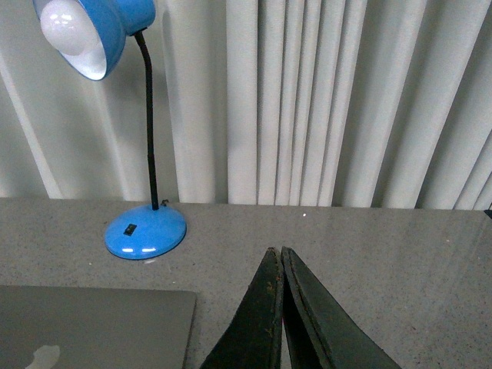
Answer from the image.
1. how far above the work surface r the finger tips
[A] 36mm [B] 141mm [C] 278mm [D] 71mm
C
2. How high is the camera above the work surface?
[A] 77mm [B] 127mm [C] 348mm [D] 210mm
C
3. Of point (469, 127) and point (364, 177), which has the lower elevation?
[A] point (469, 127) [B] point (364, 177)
B
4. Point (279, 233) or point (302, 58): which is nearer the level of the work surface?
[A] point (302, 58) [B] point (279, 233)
B
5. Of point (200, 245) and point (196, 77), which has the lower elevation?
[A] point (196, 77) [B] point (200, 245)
B
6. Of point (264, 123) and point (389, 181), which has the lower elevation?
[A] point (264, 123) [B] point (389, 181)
B
